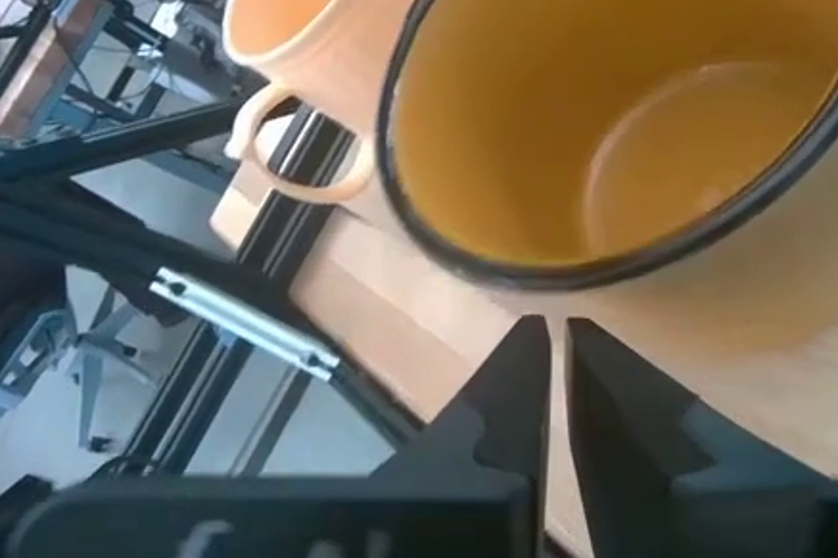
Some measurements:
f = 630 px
Q1. For the fingers to point straight at the small pale-orange mug @ (x=338, y=12), how much horizontal and vertical travel is needed?
(1) left: 6.4cm and up: 5.2cm
(2) right: 6.4cm and down: 5.2cm
(3) left: 6.4cm and down: 5.2cm
(4) right: 6.4cm and up: 5.2cm
A1. 1

Q2. Ignoring left-right and up-down, how far ahead of the fingers along the tool axis is the small pale-orange mug @ (x=338, y=12)?
(1) 4.0cm
(2) 6.9cm
(3) 11.7cm
(4) 19.8cm
A2. 3

